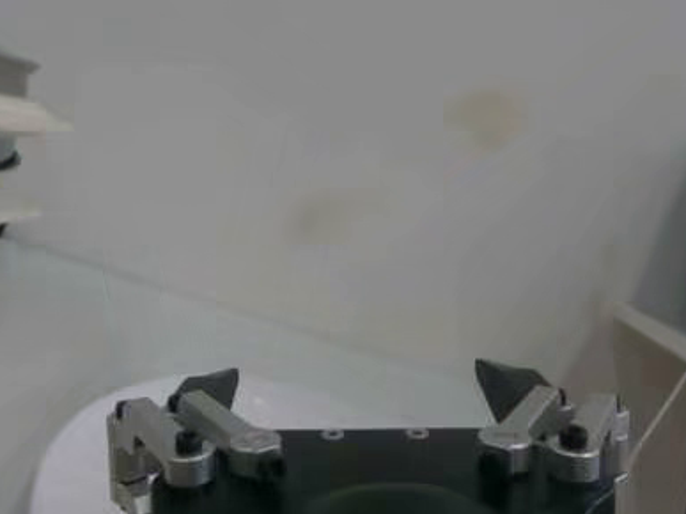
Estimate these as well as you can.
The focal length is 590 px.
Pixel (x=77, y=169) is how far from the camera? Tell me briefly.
Measured from the camera, pixel (x=77, y=169) is 68.2cm away.
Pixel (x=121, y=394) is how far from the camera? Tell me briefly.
Measured from the camera, pixel (x=121, y=394) is 41.5cm away.
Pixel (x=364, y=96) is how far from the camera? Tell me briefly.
Measured from the camera, pixel (x=364, y=96) is 69.1cm away.
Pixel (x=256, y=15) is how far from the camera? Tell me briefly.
Measured from the camera, pixel (x=256, y=15) is 66.9cm away.
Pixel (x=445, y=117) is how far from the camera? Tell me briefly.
Measured from the camera, pixel (x=445, y=117) is 70.2cm away.
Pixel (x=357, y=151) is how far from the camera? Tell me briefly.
Measured from the camera, pixel (x=357, y=151) is 70.3cm away.
